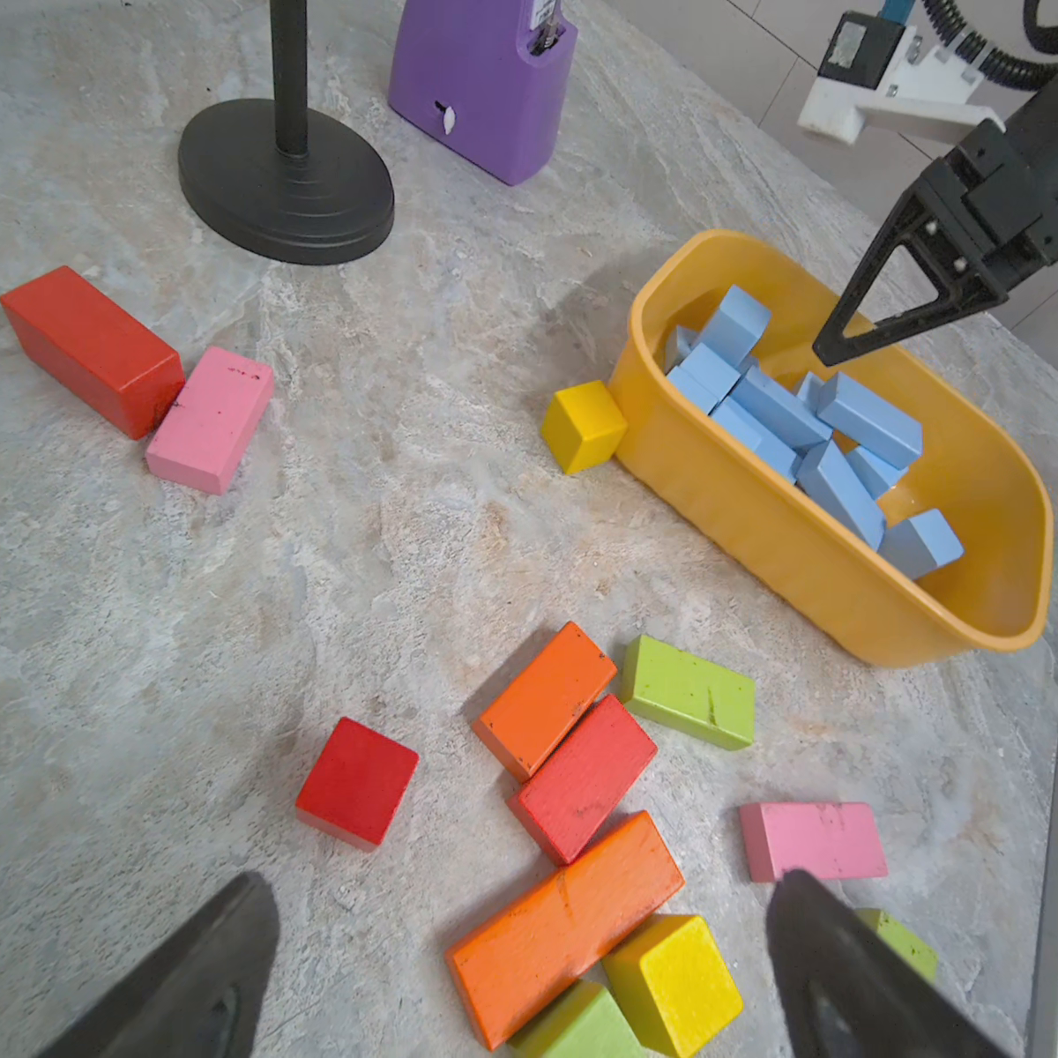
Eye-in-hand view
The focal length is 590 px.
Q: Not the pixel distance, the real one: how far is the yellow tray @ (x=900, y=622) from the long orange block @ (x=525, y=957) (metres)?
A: The distance is about 0.213 metres.
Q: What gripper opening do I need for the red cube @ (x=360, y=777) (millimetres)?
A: Probably around 29 millimetres.
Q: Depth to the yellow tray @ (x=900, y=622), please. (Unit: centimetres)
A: Looks like 27.5 centimetres.
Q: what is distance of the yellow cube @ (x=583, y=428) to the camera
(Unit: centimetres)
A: The yellow cube @ (x=583, y=428) sits about 28.2 centimetres away.
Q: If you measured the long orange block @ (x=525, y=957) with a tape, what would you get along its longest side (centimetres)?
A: About 8.4 centimetres, I think.
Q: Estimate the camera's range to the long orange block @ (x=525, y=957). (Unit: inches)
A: About 7.6 inches.
